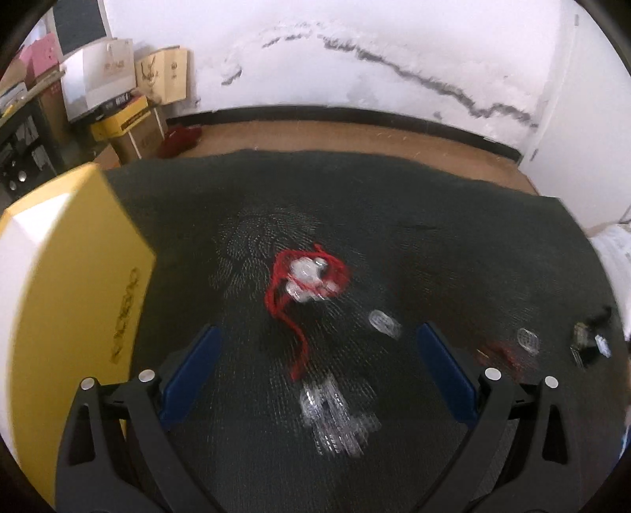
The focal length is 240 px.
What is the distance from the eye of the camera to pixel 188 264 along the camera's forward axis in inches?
7.33

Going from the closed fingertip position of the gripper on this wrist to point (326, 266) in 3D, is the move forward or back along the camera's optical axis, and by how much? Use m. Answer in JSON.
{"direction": "forward", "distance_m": 0.058}

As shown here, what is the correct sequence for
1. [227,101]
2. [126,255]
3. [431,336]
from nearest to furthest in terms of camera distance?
[431,336] < [126,255] < [227,101]

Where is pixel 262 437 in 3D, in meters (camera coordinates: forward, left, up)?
(0.116, 0.033, -0.113)

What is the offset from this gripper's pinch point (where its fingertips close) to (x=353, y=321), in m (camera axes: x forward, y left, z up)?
(0.033, -0.026, -0.011)

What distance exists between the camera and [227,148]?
1.10m

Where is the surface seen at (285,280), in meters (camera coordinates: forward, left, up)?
(0.181, 0.023, -0.019)

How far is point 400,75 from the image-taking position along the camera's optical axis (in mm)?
1003

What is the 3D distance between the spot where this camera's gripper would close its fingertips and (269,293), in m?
0.06

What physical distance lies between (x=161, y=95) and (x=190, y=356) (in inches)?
57.45

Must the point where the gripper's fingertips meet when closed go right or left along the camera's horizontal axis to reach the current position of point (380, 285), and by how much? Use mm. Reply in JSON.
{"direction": "right", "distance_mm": 49}

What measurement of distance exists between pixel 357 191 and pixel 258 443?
0.778ft

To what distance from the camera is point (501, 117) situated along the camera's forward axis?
1.05m

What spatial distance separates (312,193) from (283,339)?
14.6 cm

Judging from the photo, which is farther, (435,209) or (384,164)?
(384,164)

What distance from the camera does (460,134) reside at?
4.028ft

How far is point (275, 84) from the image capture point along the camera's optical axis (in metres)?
1.09

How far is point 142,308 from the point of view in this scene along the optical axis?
159 mm

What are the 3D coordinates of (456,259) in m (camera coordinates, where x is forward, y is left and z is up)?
(0.197, -0.130, -0.003)

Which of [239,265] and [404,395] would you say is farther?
[239,265]

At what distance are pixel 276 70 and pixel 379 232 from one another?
1308 millimetres

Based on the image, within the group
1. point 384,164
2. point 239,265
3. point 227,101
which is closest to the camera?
point 239,265

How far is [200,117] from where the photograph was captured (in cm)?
122.6

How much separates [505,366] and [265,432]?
18.8 cm

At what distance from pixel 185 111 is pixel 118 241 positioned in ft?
5.15

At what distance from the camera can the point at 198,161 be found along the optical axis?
278 mm

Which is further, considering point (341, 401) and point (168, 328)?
point (168, 328)
